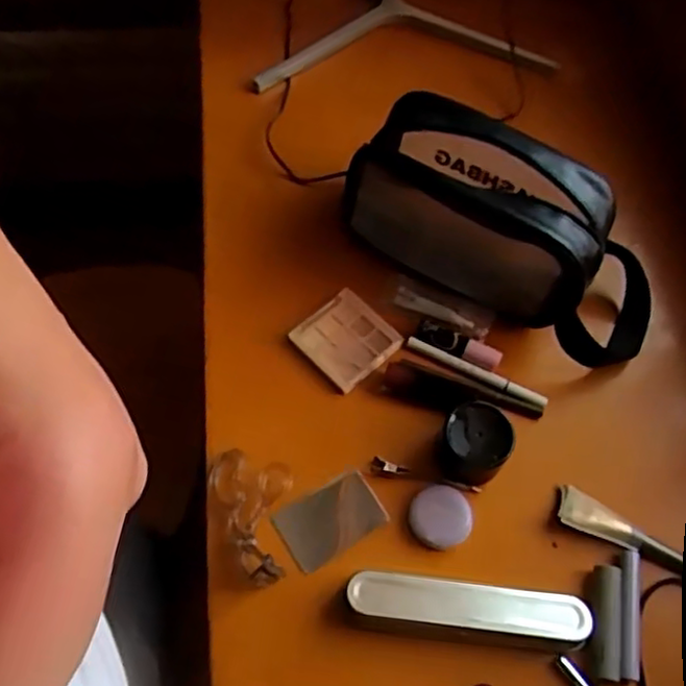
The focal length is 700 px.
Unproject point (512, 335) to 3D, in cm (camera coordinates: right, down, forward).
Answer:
(14.6, -0.7, 60.5)

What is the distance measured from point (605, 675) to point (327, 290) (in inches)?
14.19

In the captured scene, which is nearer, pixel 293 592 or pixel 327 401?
pixel 293 592

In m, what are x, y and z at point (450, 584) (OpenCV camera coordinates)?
(0.076, 0.170, 0.495)

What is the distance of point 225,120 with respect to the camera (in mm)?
686

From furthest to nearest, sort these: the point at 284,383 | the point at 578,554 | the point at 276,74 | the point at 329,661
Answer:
the point at 276,74, the point at 284,383, the point at 578,554, the point at 329,661

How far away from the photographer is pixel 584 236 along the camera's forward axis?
1.752 ft

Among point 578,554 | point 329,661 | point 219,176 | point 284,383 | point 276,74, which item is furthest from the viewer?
point 276,74

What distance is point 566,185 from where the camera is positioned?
54.3 centimetres

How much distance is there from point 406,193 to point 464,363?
14.7cm

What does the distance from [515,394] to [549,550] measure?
0.411 ft

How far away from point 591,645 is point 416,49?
618 mm

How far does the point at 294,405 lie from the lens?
0.574 metres

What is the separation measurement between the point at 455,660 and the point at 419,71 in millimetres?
590

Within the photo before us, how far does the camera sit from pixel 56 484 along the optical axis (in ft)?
0.374

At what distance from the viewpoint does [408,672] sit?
47.7cm

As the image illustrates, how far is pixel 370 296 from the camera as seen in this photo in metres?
0.619

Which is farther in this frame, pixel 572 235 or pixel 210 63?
pixel 210 63

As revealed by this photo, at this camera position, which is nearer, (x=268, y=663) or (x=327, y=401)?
(x=268, y=663)

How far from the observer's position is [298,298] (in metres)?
0.613

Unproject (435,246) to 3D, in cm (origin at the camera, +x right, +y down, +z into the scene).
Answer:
(7.7, -8.1, 59.0)

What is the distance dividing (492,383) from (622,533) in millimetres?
149

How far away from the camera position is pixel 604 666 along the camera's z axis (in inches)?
18.83
